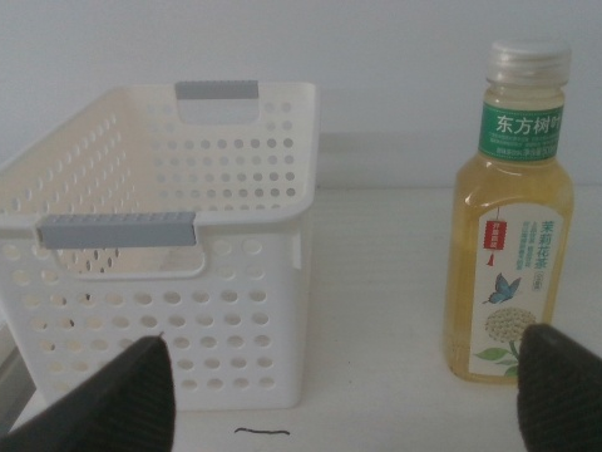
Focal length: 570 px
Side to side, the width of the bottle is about 0.060m.
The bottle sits 0.291m from the camera.
